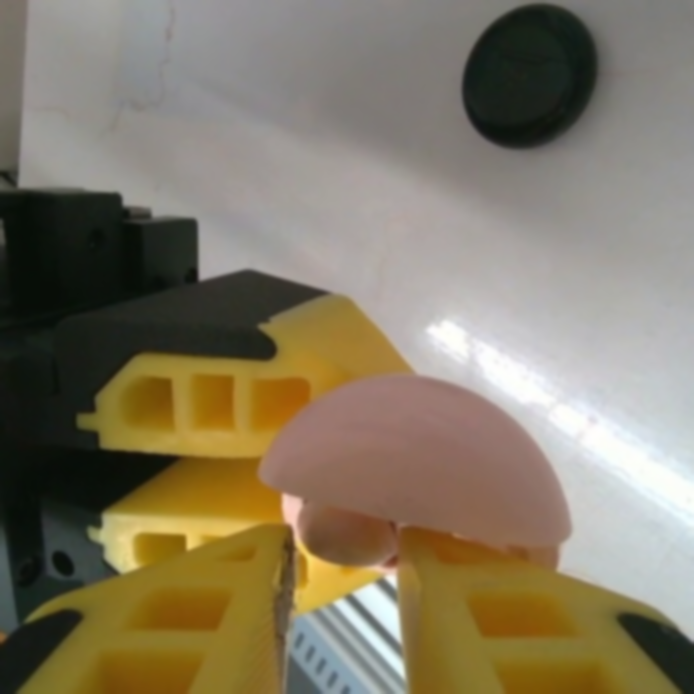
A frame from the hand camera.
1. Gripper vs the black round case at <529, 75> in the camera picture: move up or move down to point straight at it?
up
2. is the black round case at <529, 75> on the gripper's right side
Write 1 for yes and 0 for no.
1
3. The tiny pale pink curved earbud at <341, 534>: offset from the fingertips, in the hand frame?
left by 0.1 cm, up by 0.9 cm and back by 0.5 cm
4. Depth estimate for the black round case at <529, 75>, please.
20.2 cm
